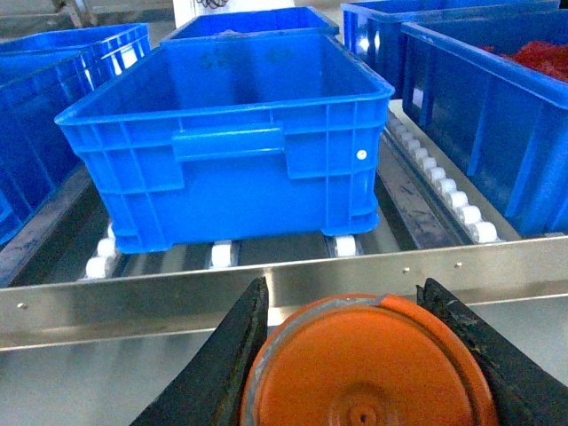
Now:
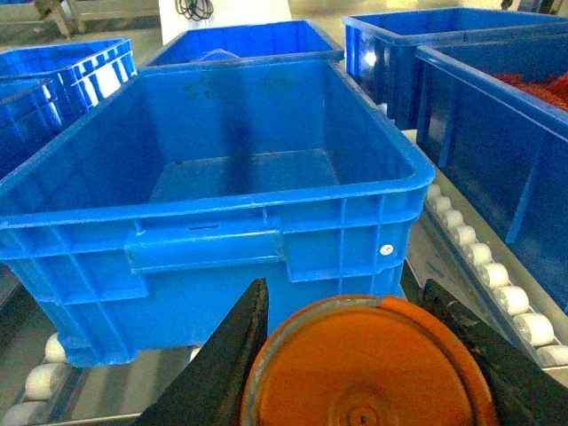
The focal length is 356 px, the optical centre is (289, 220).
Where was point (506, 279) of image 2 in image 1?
[465, 202]
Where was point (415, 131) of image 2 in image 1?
[401, 100]
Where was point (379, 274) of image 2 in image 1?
[356, 175]
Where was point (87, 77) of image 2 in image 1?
[113, 53]
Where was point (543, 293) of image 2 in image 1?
[493, 208]
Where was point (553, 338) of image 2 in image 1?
[496, 238]
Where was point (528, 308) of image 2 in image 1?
[479, 219]
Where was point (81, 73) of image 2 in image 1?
[108, 48]
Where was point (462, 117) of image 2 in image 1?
[437, 78]
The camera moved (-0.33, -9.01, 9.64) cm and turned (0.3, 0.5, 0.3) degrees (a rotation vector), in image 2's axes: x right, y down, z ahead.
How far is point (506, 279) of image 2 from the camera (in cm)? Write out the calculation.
Match in image 1: (465, 202)
Lens distortion: small
Without the rotation = (465, 202) rotated by (-0.3, -0.5, -0.3) degrees = (461, 203)
Disparity in y = 203 - 279 = -76 px
Pixels from centre = 203 - 220 = -17 px
Depth = (focal length · move down - pixels from centre · move ahead) / disparity = (356 · (-9.01) - (-17) · 9.64) / (-76) = (-3207.56 - (-163.88)) / (-76) = -3043.68 / (-76) = 40.0 cm
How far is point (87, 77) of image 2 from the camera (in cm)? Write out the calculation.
Match in image 1: (113, 53)
Lens distortion: small
Without the rotation = (113, 53) rotated by (-0.3, -0.5, -0.3) degrees = (109, 55)
Disparity in x = 109 - 87 = 22 px
Pixels from centre = 109 - 289 = -180 px
Depth = (focal length · move right - pixels from centre · move ahead) / disparity = (356 · (-0.33) - (-180) · 9.64) / 22 = (-117.48 - (-1735.2)) / 22 = 1617.72 / 22 = 73.5 cm
